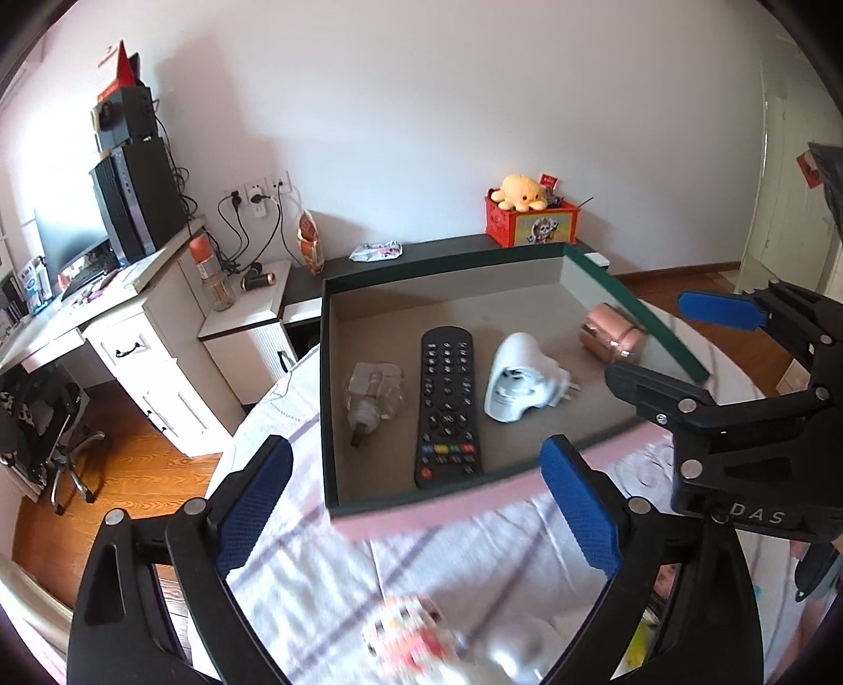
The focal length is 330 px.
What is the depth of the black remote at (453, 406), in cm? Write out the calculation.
Physical span ≈ 4.0 cm
Opposite edges: (419, 410), (475, 405)
Apparent span = sqrt((475 - 419)^2 + (410 - 405)^2) = 56 px
Distance = focal length * physical span / apparent span = 330 * 4.0 / 56 = 23.6 cm
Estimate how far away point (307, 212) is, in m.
1.081
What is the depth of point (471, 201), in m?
1.180
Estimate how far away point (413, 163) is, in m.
1.045
